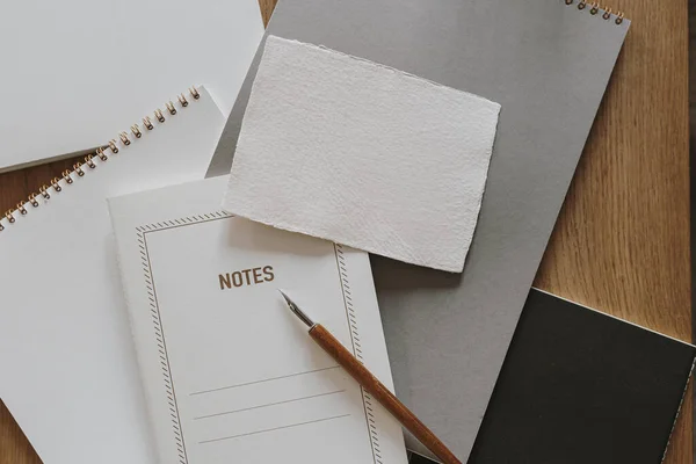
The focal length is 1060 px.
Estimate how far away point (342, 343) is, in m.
0.622
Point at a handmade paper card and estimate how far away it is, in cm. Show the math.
Position in the image: (362, 154)
Endpoints: (244, 117), (483, 194)
Apparent size = √((483 − 244)² + (194 − 117)²) = 251 px
Real size ≈ 14.6 cm
Depth = focal length × real size / apparent size = 1060 × 14.6 / 251 = 61.7 cm
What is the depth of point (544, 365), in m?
0.633
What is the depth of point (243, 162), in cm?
61.6
